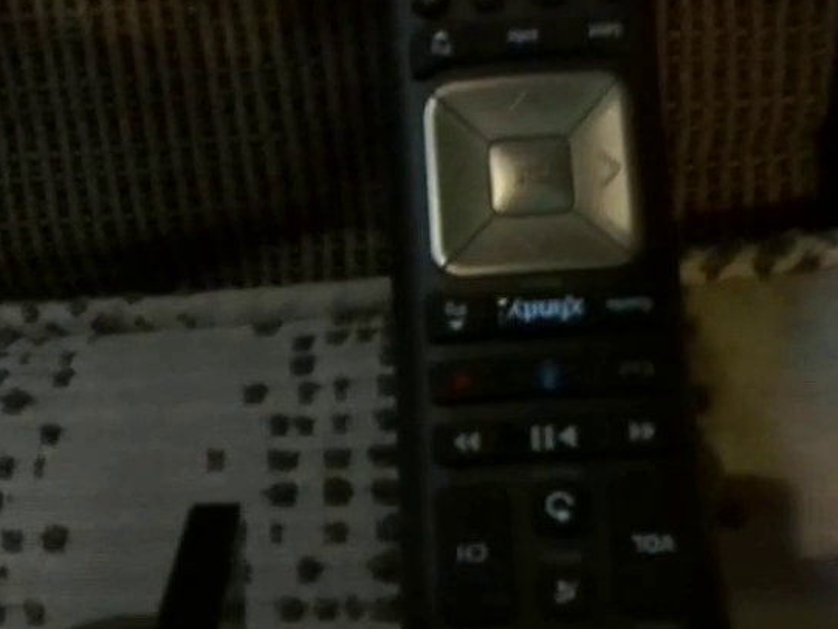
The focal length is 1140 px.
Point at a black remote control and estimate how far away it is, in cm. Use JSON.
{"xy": [563, 615], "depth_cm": 16.2}
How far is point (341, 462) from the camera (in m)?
0.198
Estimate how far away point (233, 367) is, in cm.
21.3
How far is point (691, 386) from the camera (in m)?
0.188
